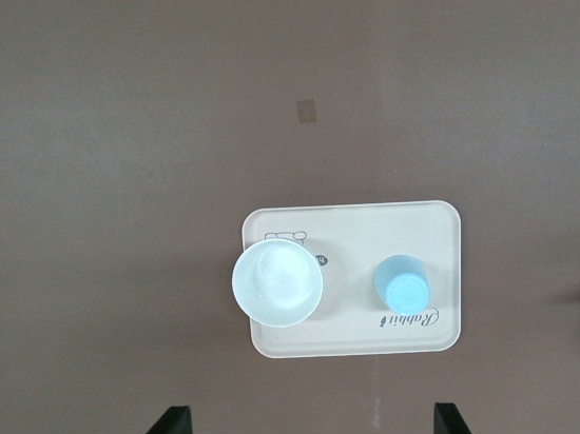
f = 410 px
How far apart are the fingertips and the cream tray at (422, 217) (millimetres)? 443 mm
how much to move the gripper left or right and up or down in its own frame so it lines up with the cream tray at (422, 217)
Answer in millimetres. 124 mm to the right / 82 mm up
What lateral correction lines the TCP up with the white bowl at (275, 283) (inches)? 3.2 in to the left
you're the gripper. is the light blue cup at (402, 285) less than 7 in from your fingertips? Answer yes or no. no
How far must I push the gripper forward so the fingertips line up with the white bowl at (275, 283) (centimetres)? 41.3 cm
